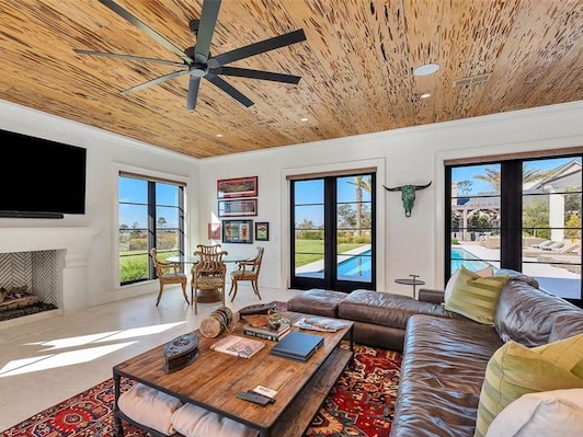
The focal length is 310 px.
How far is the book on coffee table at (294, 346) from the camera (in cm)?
205.3
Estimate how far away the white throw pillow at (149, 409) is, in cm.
172.2
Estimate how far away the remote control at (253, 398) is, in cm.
149.2
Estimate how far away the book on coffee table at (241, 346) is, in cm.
209.4
